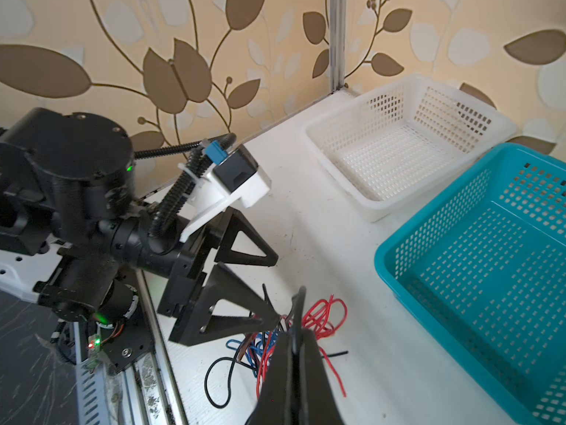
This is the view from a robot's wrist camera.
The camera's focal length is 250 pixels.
For the log: distance between the point at (530, 207) and the point at (414, 287) (centimetres)? Round it. 26 centimetres
The point at (564, 320) is how far from the camera (centimetres)? Round it. 34 centimetres
I'd like the distance from the camera to the point at (283, 220). Answer in centimetres. Round it. 53 centimetres
How far is the point at (302, 389) to the point at (564, 320) (centimetres)? Round it. 49 centimetres
depth of the point at (414, 287)
Answer in centimetres. Round it. 41 centimetres
